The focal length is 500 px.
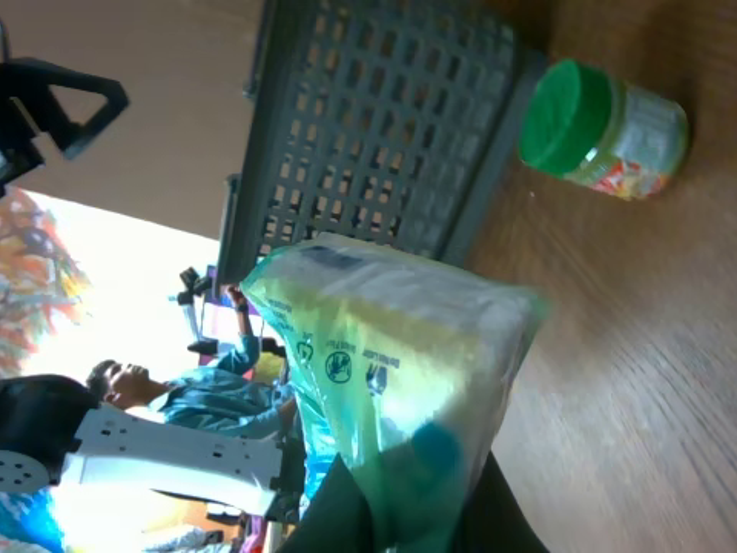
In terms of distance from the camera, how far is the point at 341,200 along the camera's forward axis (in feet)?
1.794

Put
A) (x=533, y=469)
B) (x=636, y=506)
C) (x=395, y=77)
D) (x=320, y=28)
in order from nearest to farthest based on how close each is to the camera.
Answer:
(x=636, y=506)
(x=533, y=469)
(x=320, y=28)
(x=395, y=77)

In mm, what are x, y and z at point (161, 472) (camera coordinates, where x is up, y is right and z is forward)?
(-187, -196, 493)

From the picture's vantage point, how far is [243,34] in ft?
2.835

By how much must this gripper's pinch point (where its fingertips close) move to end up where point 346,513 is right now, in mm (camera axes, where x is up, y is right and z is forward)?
(5, -11, -32)

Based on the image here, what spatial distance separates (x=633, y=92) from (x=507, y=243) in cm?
23.9

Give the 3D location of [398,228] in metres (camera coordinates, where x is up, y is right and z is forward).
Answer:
(0.056, 0.036, 0.575)

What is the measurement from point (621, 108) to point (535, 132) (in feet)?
0.178

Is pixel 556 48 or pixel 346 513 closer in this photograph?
pixel 346 513

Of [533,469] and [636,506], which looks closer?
[636,506]

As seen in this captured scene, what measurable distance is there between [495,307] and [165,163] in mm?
967

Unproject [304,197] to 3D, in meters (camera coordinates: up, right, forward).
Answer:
(0.084, -0.066, 0.537)

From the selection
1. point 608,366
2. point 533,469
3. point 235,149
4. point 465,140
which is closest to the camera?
point 608,366

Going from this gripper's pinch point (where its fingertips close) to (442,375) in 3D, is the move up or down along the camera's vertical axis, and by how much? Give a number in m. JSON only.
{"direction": "up", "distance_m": 0.021}

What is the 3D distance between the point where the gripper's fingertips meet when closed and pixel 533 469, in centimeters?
32.0

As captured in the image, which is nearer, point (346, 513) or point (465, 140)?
point (346, 513)

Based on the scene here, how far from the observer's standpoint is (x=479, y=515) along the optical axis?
61mm

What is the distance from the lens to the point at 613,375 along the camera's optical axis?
0.307 meters

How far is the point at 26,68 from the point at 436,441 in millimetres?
385

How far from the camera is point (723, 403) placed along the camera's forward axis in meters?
0.227

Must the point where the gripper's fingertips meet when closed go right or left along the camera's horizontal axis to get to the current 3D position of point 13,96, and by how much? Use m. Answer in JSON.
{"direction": "left", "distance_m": 0.236}

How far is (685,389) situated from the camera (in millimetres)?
250

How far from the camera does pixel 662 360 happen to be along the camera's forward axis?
0.270 meters

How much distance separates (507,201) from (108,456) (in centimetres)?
46.3

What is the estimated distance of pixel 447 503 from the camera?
63mm

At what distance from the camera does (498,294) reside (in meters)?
0.080

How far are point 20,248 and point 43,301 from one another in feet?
0.913
